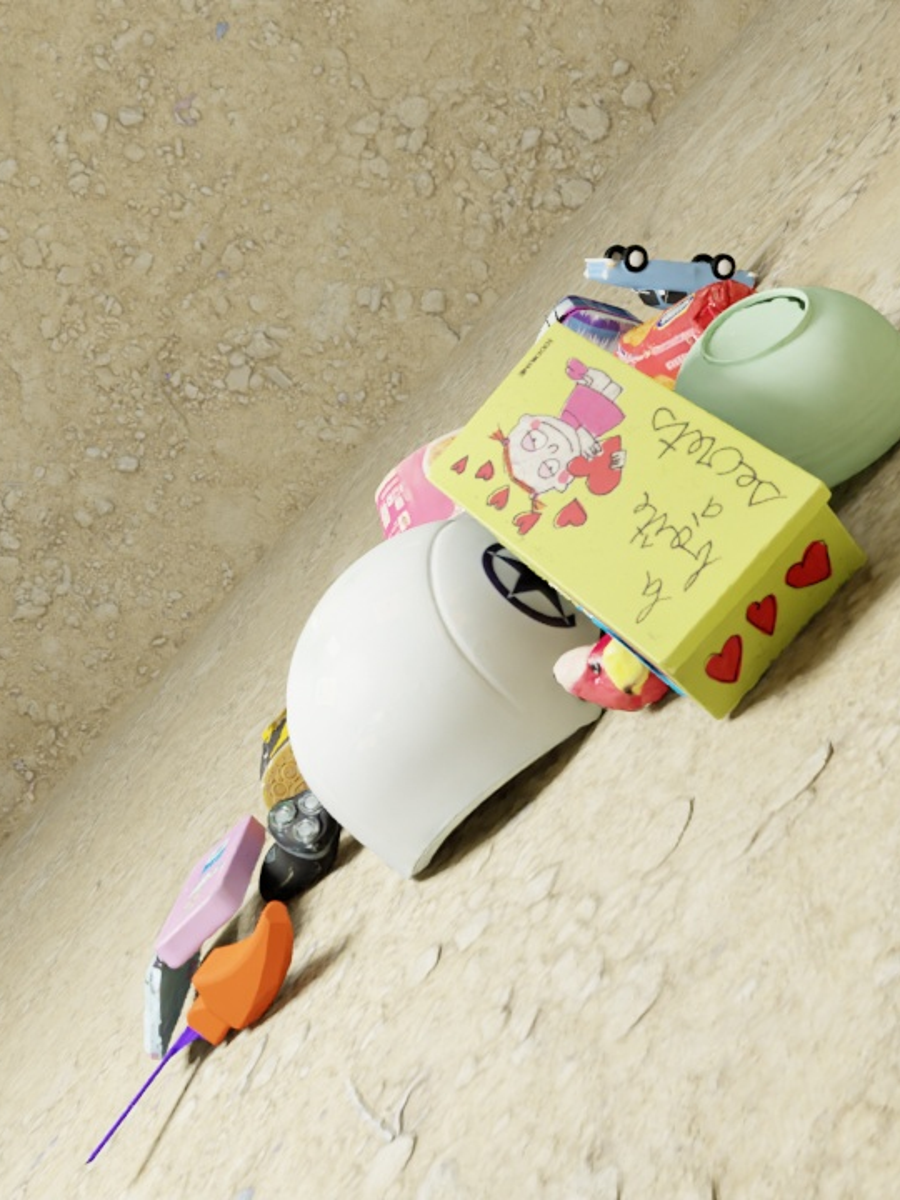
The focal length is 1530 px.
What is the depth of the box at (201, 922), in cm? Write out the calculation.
Edge pixels: (260, 822), (143, 1044)
True size ~ 19.7 cm
Apparent size = sqrt((260 - 143)**2 + (1044 - 822)**2) = 251 px
Depth = focal length * true size / apparent size = 1530 * 19.7 / 251 = 120.1 cm
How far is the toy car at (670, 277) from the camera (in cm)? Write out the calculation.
Edge pixels: (584, 268), (755, 286)
True size ~ 15.3 cm
Apparent size = sqrt((755 - 584)**2 + (286 - 268)**2) = 172 px
Depth = focal length * true size / apparent size = 1530 * 15.3 / 172 = 136.1 cm
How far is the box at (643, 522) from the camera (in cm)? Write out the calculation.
Edge pixels: (504, 377), (802, 630)
True size ~ 20.8 cm
Apparent size = sqrt((802 - 504)**2 + (630 - 377)**2) = 391 px
Depth = focal length * true size / apparent size = 1530 * 20.8 / 391 = 81.4 cm
